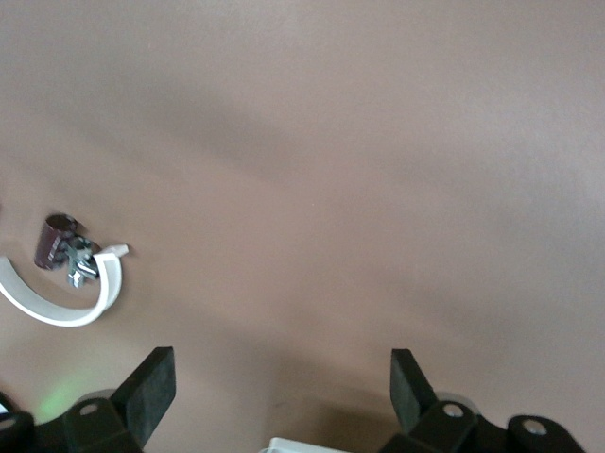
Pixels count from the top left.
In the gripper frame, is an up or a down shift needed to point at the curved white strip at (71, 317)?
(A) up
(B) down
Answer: (B) down
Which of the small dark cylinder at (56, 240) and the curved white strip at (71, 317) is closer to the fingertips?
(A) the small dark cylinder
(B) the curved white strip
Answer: (A) the small dark cylinder
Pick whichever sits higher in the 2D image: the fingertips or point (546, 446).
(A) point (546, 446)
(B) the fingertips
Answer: (B) the fingertips
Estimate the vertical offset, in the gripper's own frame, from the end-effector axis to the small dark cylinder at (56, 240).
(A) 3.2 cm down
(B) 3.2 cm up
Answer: (B) 3.2 cm up
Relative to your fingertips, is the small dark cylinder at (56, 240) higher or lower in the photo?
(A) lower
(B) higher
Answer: (B) higher
